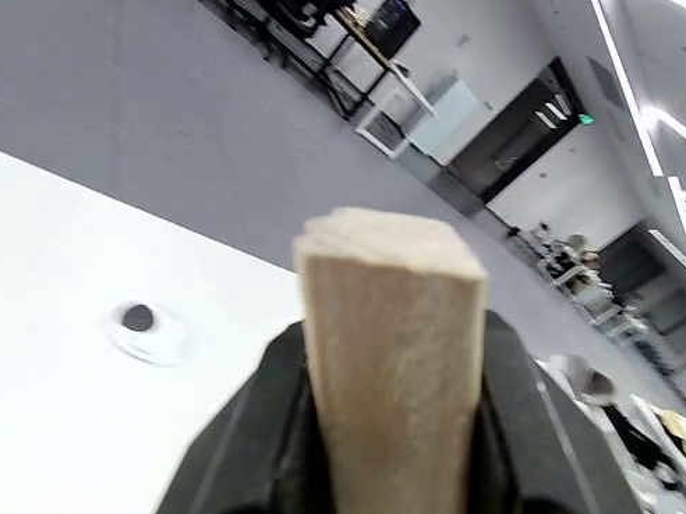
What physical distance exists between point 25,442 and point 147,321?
0.408 ft

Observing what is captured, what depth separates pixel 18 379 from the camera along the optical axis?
0.260 meters

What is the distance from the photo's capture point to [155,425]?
0.293 metres

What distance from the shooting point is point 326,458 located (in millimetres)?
63

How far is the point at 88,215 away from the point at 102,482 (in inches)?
9.06

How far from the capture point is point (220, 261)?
0.471 metres

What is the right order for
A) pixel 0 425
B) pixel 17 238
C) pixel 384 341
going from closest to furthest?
1. pixel 384 341
2. pixel 0 425
3. pixel 17 238

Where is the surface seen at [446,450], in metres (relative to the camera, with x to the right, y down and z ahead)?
(0.015, 0.029, 0.059)

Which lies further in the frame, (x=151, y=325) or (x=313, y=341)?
(x=151, y=325)

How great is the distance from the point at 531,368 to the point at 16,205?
39.7 centimetres

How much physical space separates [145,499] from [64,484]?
0.148 ft

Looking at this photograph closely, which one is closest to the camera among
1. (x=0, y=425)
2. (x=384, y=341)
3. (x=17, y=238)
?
(x=384, y=341)

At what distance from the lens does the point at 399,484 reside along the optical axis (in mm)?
62

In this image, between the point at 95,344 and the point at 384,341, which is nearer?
the point at 384,341

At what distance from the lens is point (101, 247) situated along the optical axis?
0.371 metres

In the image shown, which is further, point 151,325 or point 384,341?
point 151,325

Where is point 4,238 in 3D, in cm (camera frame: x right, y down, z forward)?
(-23.7, -1.1, 31.9)

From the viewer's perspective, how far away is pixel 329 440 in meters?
0.061

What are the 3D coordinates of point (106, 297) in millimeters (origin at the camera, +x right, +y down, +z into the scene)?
(-183, 33, 342)

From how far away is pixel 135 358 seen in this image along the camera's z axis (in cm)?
32.0

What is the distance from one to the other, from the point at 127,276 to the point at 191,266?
0.230 feet

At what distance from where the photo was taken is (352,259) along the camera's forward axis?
0.181ft
